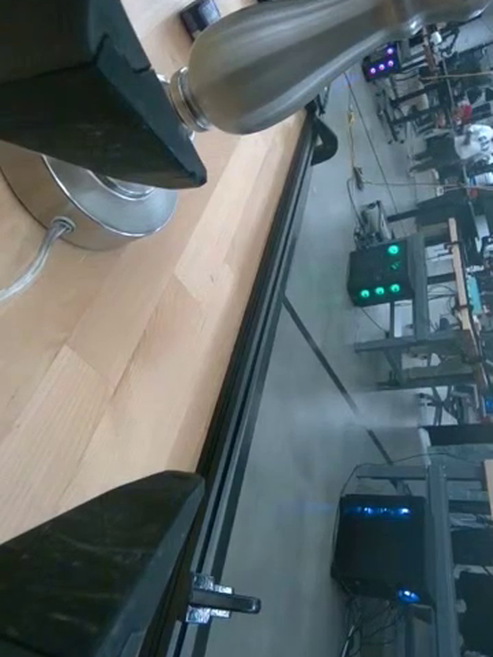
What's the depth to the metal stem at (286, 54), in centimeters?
19.7 cm.
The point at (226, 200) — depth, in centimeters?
44.7 cm.
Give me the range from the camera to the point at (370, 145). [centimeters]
337.6 cm.
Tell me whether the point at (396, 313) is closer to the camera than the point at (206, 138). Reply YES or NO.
NO.
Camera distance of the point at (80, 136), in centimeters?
7.7 cm.
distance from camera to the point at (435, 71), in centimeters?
336.9 cm.
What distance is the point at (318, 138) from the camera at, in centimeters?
71.0 cm.
